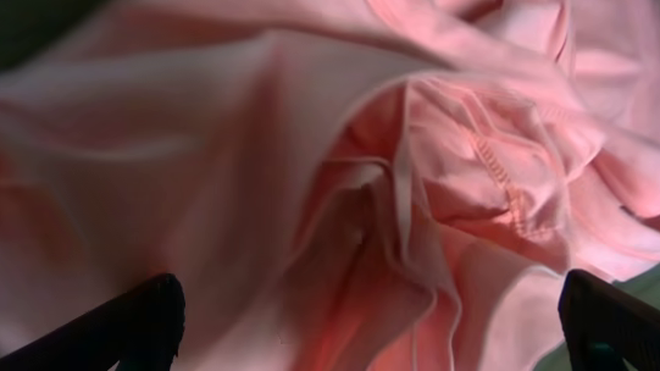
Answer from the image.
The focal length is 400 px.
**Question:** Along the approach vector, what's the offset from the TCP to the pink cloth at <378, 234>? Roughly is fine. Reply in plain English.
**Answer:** The approach-axis offset between the TCP and the pink cloth at <378, 234> is 3 cm.

